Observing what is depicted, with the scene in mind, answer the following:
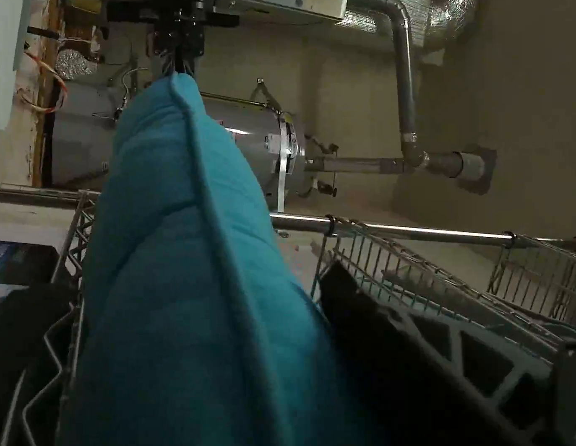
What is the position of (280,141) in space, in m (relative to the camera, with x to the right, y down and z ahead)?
(-0.026, -0.466, 2.335)

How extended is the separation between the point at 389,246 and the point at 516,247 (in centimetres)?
38.0

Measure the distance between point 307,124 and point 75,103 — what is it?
1670 mm

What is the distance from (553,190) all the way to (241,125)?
5.631ft

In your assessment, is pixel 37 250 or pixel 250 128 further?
pixel 250 128

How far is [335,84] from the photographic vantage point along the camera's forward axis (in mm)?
2948

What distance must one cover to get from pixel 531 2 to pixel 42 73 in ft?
8.99

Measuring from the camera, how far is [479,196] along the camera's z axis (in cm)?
270.9

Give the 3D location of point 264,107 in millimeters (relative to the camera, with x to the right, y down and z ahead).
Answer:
(-120, -685, 2407)

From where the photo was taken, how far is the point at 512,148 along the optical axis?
8.210 feet

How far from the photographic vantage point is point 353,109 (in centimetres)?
305.9

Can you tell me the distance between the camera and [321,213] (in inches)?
111.22

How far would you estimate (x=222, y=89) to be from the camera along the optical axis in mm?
2635

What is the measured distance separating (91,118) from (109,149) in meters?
0.18

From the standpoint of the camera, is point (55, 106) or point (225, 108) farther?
point (225, 108)

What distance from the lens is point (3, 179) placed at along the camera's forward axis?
1.68 meters

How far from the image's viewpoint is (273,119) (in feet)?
7.72

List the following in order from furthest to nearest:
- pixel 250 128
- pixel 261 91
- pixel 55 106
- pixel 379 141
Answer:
1. pixel 379 141
2. pixel 261 91
3. pixel 250 128
4. pixel 55 106

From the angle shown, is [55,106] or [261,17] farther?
[261,17]

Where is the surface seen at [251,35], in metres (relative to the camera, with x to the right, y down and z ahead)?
(-0.204, -1.236, 2.590)

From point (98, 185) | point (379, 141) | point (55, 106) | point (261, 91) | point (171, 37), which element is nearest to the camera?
point (171, 37)

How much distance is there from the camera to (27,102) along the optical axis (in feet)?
5.21

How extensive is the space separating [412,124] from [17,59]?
219.3 cm
